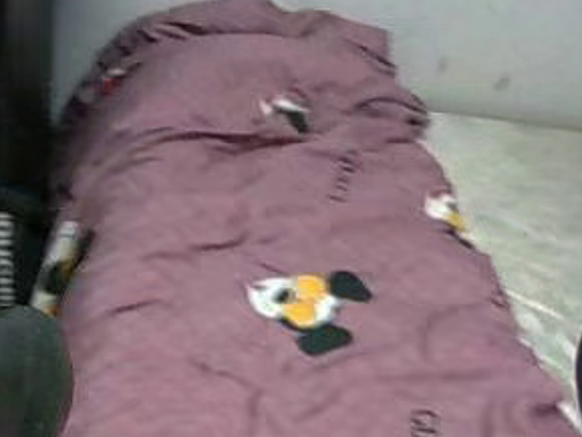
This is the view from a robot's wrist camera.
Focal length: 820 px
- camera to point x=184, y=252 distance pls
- 86.2 centimetres
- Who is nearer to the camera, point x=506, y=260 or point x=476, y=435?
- point x=476, y=435
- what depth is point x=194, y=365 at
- 71.2 centimetres
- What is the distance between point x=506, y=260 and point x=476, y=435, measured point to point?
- 38.0 centimetres
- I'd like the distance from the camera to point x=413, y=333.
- 80.1 centimetres
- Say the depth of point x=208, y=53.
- 123.7 centimetres
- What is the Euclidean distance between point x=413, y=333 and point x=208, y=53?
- 61.1 centimetres
